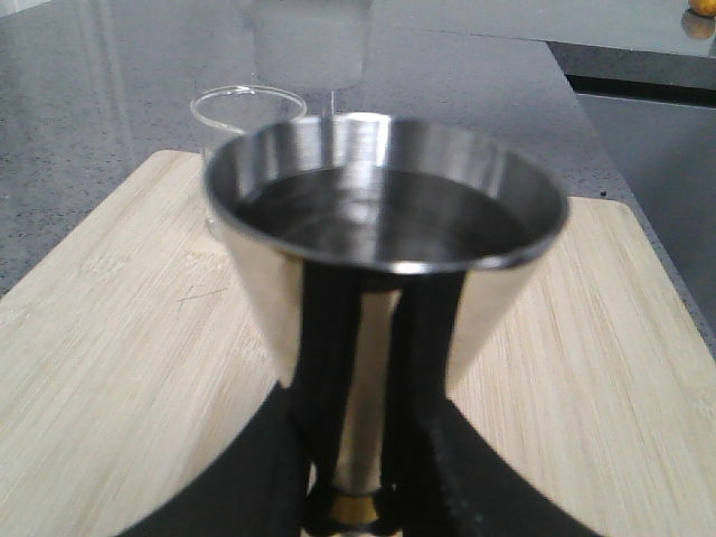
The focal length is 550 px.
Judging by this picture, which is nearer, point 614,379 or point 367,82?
point 614,379

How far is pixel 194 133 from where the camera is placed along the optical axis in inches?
15.89

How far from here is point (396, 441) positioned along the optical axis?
0.08 metres

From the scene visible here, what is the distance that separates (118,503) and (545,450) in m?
0.13

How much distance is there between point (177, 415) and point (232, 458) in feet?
0.39

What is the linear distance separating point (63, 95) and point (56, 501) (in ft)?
1.25

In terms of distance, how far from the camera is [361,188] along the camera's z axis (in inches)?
4.27

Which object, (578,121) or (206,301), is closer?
(206,301)

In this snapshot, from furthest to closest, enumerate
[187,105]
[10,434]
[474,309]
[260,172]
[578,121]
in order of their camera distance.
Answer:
[578,121]
[187,105]
[10,434]
[260,172]
[474,309]

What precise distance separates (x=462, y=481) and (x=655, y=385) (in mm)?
163

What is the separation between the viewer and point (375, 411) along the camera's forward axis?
0.07 metres

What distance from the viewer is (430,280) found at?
0.195ft

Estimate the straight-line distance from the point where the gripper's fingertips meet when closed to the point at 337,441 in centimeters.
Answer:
3.8

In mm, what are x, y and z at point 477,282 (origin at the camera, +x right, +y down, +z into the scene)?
(13, 4, 63)

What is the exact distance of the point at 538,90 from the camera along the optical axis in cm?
54.3

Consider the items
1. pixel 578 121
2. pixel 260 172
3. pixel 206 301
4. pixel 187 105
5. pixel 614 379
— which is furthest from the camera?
pixel 578 121

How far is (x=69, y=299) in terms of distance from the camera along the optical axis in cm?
22.0

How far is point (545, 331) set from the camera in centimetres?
22.3

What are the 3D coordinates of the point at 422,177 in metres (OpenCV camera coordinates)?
(0.012, -0.013, 0.108)

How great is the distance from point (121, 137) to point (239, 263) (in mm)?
362

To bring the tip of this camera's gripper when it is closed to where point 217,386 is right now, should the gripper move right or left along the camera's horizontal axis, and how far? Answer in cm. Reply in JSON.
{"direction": "left", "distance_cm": 4.8}

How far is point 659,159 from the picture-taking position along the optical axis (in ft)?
2.59

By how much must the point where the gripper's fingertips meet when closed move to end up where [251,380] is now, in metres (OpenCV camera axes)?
(-0.037, 0.014, 0.077)

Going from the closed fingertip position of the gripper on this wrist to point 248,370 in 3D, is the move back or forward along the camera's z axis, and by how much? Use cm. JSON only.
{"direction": "forward", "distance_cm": 8.0}

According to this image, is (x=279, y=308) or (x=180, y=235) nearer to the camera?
(x=279, y=308)

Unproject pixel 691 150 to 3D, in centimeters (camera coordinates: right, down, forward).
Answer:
(46.4, -13.3, 77.5)

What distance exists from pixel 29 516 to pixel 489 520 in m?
0.14
